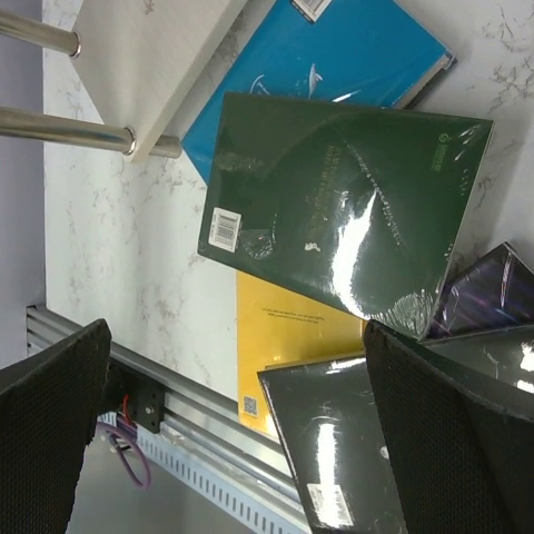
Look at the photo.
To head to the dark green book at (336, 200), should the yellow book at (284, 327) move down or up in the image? Up.
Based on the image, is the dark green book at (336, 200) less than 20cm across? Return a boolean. True
